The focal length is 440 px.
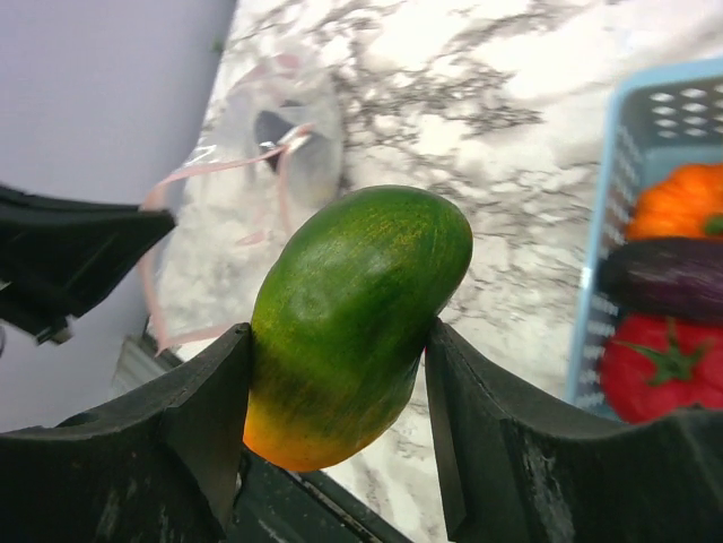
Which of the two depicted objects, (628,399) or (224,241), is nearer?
(628,399)

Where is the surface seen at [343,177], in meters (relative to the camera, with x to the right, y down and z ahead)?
(-0.024, -0.110, 0.499)

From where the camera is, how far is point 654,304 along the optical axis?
0.737ft

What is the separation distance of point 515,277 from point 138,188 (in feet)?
2.06

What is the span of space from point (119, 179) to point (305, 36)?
1.212ft

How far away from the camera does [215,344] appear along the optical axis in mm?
118

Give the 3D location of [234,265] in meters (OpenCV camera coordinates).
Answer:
(-0.178, -0.013, 0.604)

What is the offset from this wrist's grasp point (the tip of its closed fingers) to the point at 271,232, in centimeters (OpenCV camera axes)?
(-11.3, -7.3, 41.5)

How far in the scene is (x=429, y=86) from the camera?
44.3 centimetres

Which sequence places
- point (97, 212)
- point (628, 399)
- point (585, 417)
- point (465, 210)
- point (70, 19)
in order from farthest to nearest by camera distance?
point (70, 19), point (465, 210), point (97, 212), point (628, 399), point (585, 417)

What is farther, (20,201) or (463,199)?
(463,199)

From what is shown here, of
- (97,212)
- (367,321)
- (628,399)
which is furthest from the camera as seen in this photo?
(97,212)

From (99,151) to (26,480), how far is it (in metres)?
0.75

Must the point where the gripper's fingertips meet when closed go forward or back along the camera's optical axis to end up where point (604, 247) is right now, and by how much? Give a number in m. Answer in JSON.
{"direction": "forward", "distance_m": 0.109}

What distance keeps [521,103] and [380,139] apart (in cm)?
15.2

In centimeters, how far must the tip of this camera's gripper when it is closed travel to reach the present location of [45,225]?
20.2

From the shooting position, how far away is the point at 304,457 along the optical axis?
141 mm

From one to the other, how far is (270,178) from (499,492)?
56.0 cm

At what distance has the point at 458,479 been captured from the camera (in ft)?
0.32

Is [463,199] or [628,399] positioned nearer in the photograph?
[628,399]

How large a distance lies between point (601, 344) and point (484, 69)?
0.893 ft

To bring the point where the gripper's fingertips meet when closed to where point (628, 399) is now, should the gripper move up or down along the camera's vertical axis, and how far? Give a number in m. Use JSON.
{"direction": "down", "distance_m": 0.050}

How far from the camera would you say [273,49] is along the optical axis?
0.63 m

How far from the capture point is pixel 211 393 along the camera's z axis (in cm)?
9.6

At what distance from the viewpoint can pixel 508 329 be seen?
1.175 ft

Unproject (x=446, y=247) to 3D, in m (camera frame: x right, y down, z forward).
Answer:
(0.023, -0.008, 0.123)

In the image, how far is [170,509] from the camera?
7.3 cm
